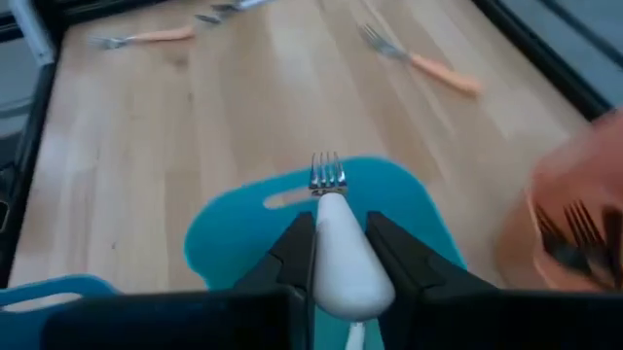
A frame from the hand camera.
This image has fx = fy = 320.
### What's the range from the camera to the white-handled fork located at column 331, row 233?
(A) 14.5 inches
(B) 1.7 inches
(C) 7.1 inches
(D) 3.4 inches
(D)

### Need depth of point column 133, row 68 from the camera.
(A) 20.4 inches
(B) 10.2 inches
(A)

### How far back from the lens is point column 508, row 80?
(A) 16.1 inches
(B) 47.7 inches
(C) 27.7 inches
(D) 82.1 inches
(A)

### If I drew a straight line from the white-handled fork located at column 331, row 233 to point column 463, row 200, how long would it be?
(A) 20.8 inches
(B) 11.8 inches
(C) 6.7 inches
(B)

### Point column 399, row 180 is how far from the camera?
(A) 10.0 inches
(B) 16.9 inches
(A)

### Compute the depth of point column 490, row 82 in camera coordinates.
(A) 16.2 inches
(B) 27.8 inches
(A)

